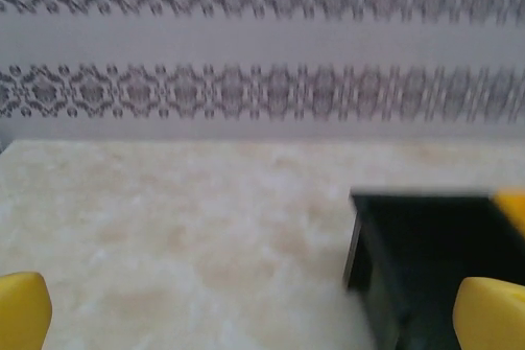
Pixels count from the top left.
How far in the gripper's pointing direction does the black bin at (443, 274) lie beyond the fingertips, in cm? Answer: approx. 20.7 cm
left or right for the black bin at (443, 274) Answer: right
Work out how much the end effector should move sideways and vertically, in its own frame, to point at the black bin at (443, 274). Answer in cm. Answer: right 17.1 cm and down 18.8 cm
